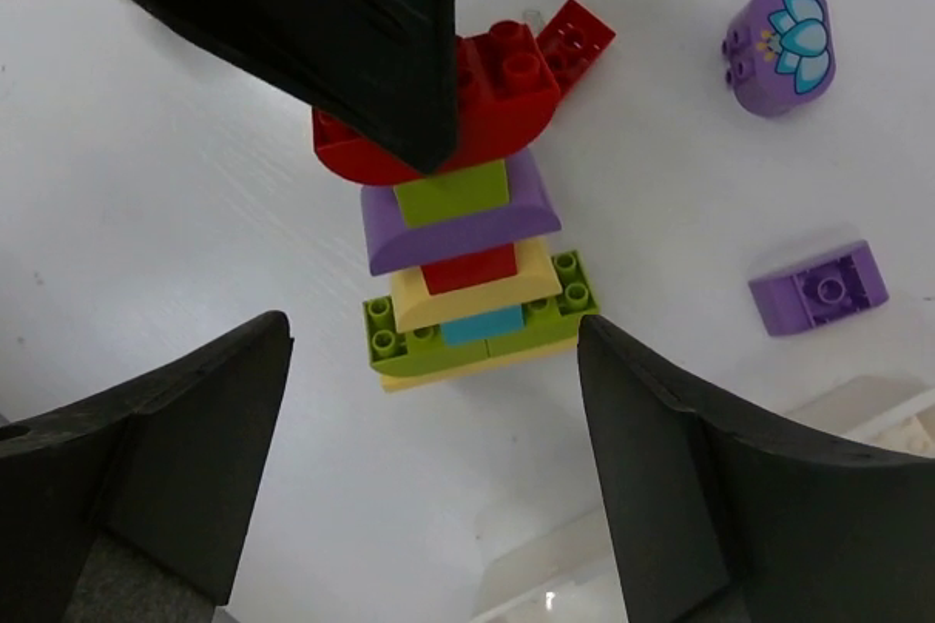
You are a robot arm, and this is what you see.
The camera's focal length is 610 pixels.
Asked to hand over the right-hand one of the two as seen in the picture, which would you give, the lime green lego at (474,190) or the purple brick at (837,284)?
Answer:
the purple brick
Counting pixel columns from the left edge, does the lime green lego at (474,190) sit in a lower-numbered column than the purple brick at (837,284)?
Answer:
yes
If the purple brick at (837,284) is ranked as more distant from the camera than the lime green lego at (474,190), is that ranking wrong or correct?
Answer:
correct
If the robot's leftward approach in the camera view was meant to end in line with the red lego at (576,37), which error did it make, overshot or stopped short?
Answer:
overshot
Would the red lego at (576,37) need a longer hook than the lime green lego at (474,190) to pull it in to the camera?
Answer:
yes
